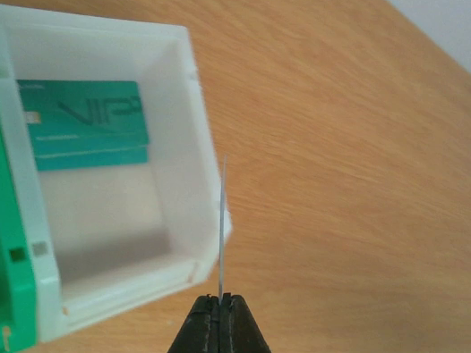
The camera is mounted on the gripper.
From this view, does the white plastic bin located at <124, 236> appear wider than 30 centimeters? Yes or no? No.
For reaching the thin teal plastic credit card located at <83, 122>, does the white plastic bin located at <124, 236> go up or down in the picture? Up.
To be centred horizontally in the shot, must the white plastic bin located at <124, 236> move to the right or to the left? Right.
